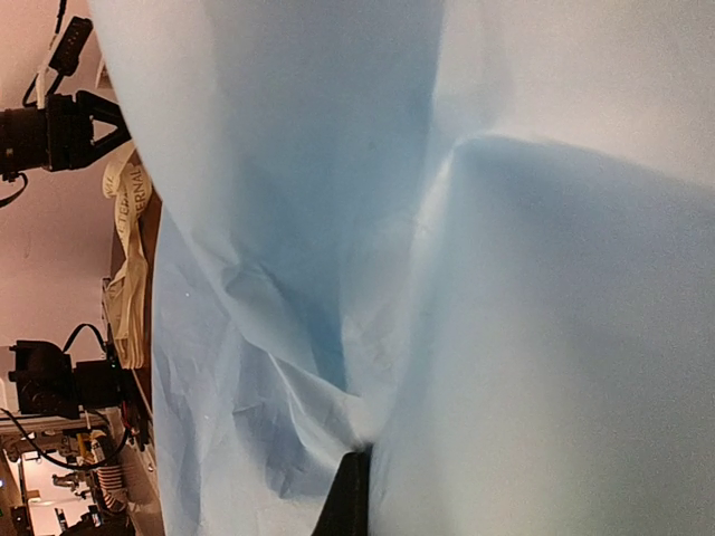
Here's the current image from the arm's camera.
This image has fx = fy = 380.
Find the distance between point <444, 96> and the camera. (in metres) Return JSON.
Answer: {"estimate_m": 0.100}
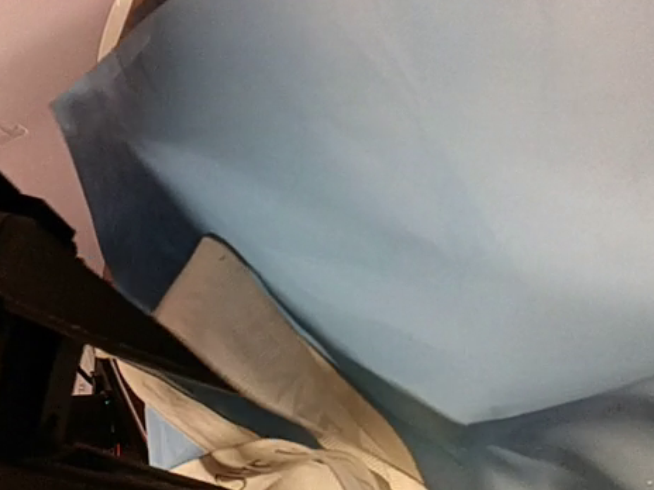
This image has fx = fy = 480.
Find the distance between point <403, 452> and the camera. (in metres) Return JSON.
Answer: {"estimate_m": 0.109}
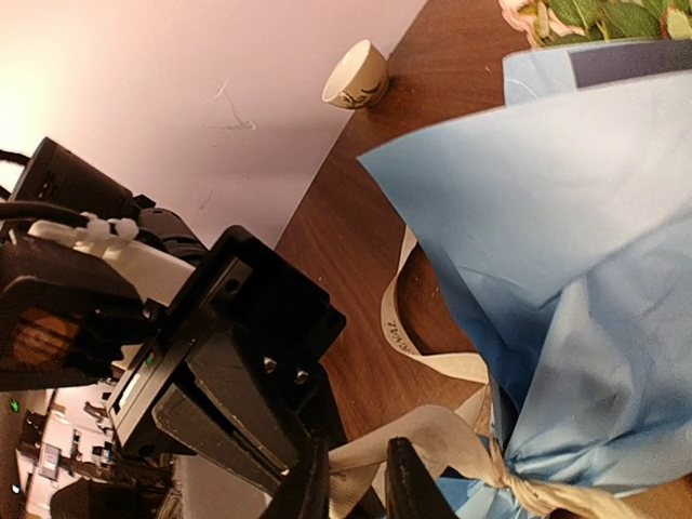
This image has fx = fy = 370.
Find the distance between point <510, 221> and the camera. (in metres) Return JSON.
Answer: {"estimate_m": 0.111}
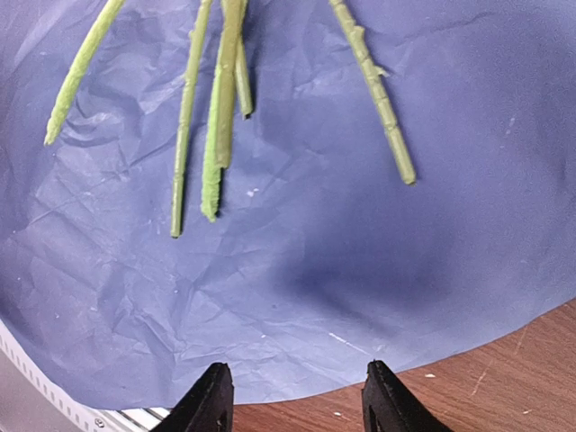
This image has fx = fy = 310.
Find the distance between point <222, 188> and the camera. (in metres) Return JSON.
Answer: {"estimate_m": 0.128}
